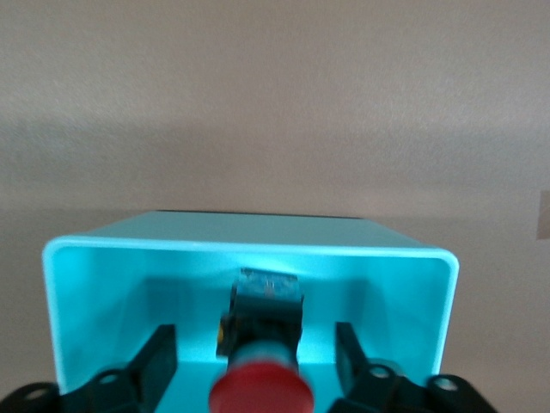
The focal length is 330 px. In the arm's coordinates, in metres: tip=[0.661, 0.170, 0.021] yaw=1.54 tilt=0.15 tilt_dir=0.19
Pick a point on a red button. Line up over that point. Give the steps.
Red button: at (260, 393)
Spot straight below the gripper: (258, 304)
Error right in the image ≈ 0.003 m
Error up in the image ≈ 0.020 m (measured in the arm's xy plane; from this camera angle, the point appears below the landing spot)
Image right, in the arm's axes = (cos(yaw), sin(yaw)) = (cos(1.54), sin(1.54)) = (0.031, 1.000)
Image up, in the arm's axes = (-sin(yaw), cos(yaw)) = (-1.000, 0.031)
Move = error right × image right + error up × image up = 0.003 × (0.031, 1.000) + 0.020 × (-1.000, 0.031) = (-0.020, 0.004) m
New position = tip + move = (0.661, 0.170) + (-0.020, 0.004) = (0.641, 0.174) m
Distance to move = √((-0.020)² + 0.004²) = 0.02040 m
Lined up to begin with (within 0.02 m)? 0.02040 ≥ 0.02, so no
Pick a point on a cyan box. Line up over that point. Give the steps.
Cyan box: at (85, 292)
Spot straight below the gripper: (258, 304)
Error right in the image ≈ -0.066 m
Error up in the image ≈ 0.037 m
Image right, in the arm's axes = (cos(yaw), sin(yaw)) = (cos(1.54), sin(1.54)) = (0.031, 1.000)
Image up, in the arm's axes = (-sin(yaw), cos(yaw)) = (-1.000, 0.031)
Move = error right × image right + error up × image up = -0.066 × (0.031, 1.000) + 0.037 × (-1.000, 0.031) = (-0.039, -0.065) m
New position = tip + move = (0.661, 0.170) + (-0.039, -0.065) = (0.622, 0.105) m
Distance to move = √((-0.039)² + (-0.065)²) = 0.076 m
Lined up to begin with (within 0.02 m)? 0.076 ≥ 0.02, so no
